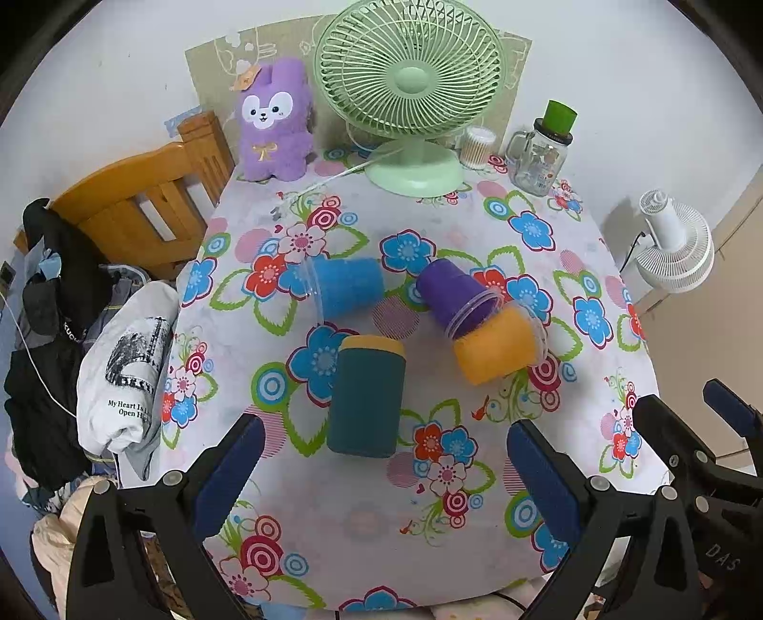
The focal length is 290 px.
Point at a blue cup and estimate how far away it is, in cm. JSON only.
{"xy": [343, 287], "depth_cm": 29.8}
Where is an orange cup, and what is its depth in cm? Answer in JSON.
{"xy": [510, 341], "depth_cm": 27.1}
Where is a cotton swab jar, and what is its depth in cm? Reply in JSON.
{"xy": [478, 140], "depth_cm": 42.3}
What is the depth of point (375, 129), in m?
0.314
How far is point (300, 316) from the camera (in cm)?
34.4
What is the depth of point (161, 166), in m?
0.402
